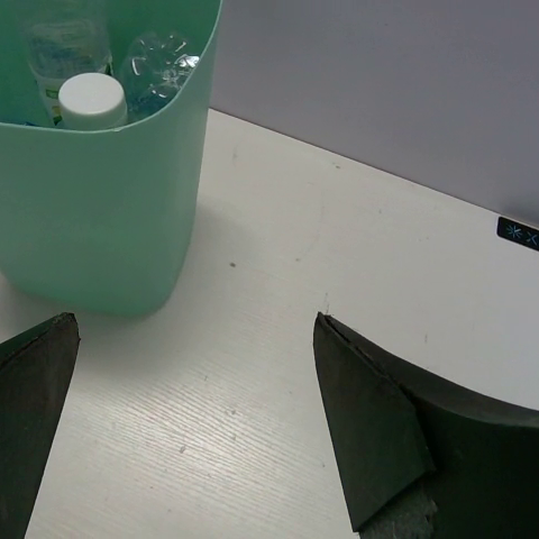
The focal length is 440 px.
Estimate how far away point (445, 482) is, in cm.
6.6
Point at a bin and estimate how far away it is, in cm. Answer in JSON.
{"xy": [82, 216], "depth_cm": 27.7}
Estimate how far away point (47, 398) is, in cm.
12.2
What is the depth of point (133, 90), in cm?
31.4
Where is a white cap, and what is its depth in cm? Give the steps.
Location: (92, 98)
Endpoints: (60, 101), (125, 101)
Size in pixels = 125 − 60 = 65 px
Physical size ≈ 3.8 cm
Distance from the camera = focal length × physical size ÷ size in pixels = 440 × 3.8 ÷ 65 = 25.7 cm
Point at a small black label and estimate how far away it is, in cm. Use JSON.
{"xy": [536, 240], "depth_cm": 53.1}
